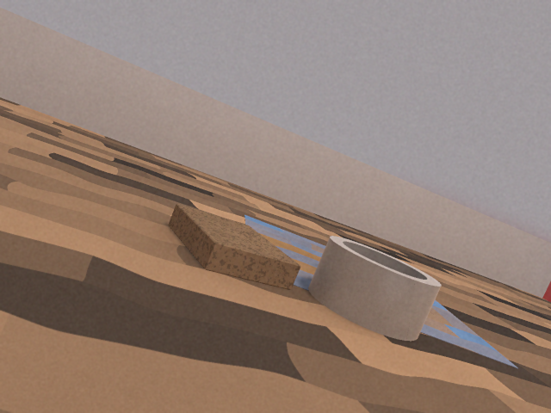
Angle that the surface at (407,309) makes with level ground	90 degrees
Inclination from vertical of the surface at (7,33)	0 degrees
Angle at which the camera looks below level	6 degrees
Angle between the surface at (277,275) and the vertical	0 degrees
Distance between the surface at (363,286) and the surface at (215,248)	11.6 centimetres
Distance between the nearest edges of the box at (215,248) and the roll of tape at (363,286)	2.1 centimetres
